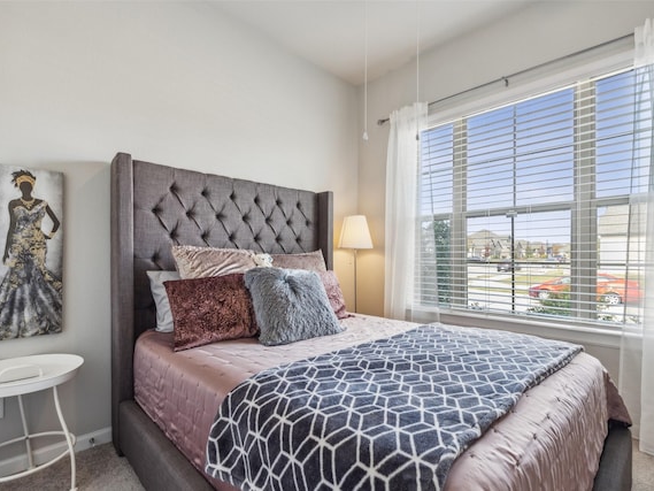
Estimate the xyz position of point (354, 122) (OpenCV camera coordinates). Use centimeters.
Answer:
(28, -123, 352)

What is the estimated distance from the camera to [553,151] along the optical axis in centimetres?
238

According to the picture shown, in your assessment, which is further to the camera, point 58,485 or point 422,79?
point 422,79

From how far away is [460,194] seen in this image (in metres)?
2.85

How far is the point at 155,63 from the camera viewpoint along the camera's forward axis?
2.16 metres

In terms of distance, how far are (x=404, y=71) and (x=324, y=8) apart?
1.00 m

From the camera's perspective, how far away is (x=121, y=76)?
2.02m

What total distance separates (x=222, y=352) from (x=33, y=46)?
5.87ft

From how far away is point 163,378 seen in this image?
1.49m

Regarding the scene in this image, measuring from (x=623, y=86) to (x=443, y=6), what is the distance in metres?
1.24

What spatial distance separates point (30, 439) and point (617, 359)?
3195mm

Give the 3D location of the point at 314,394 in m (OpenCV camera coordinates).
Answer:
(-0.04, 0.42, 0.98)

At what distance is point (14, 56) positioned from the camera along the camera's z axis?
1.68 m

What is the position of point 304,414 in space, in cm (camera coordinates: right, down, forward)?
(-6, 44, 90)

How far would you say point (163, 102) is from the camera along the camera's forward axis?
2.18 metres

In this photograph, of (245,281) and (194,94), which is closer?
(245,281)

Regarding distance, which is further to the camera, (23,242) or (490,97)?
(490,97)

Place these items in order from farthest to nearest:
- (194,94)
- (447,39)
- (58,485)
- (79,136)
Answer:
(447,39) > (194,94) > (79,136) > (58,485)

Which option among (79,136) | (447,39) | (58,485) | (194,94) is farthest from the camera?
(447,39)

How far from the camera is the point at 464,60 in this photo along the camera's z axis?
274 cm

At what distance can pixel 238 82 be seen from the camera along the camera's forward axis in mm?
2581

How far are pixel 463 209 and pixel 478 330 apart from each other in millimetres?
1240

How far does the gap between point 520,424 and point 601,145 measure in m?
2.05
